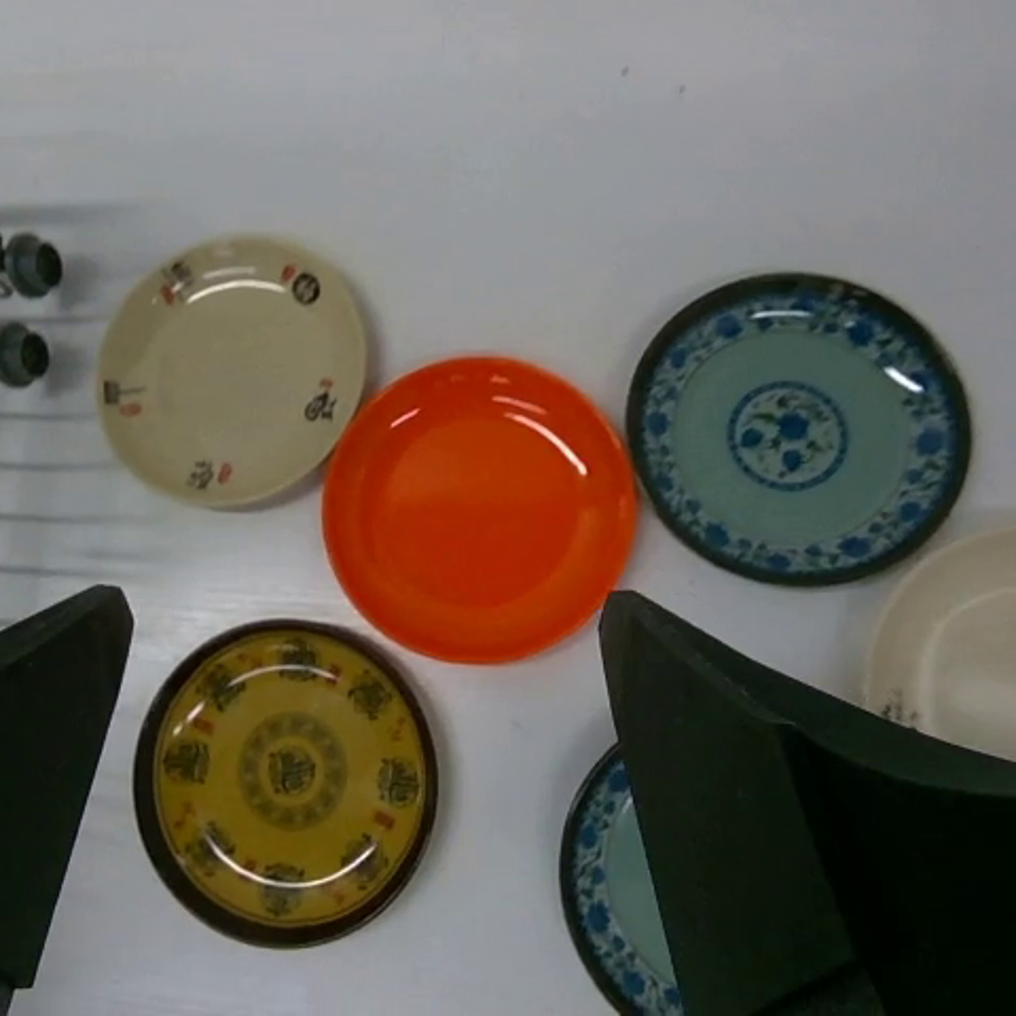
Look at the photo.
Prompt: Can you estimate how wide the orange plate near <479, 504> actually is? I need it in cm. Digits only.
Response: 15.2

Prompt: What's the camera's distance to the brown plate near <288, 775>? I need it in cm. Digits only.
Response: 40.7

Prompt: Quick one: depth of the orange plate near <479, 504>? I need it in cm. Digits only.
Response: 41.5

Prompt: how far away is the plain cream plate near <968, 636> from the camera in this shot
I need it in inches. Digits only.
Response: 14.3

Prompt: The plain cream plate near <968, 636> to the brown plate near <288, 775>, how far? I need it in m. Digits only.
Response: 0.318

